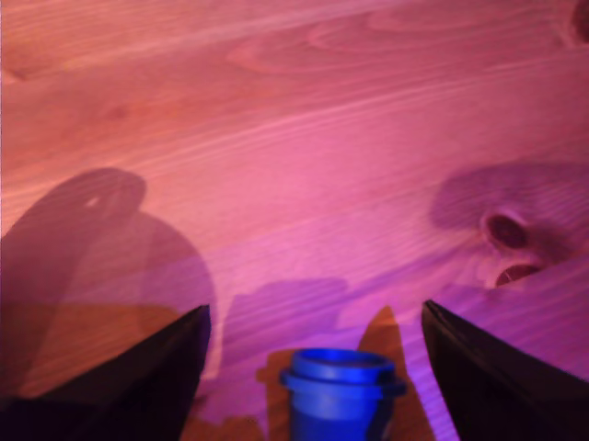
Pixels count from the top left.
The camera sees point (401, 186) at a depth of 0.17m.
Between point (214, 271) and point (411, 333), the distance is 0.07m.
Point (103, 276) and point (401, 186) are 0.12m apart.
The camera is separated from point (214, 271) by 0.15m.
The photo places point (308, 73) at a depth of 0.18m.
